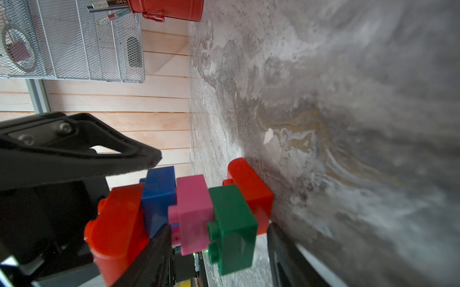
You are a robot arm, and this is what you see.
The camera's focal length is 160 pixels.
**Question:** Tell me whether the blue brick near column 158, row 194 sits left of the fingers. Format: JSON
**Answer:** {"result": true}

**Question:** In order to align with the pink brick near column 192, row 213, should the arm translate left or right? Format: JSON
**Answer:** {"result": "left"}

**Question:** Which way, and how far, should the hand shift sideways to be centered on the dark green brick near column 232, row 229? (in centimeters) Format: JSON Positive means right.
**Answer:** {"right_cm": 0.5}

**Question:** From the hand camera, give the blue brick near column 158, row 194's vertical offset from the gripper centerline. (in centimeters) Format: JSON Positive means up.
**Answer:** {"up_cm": 2.1}

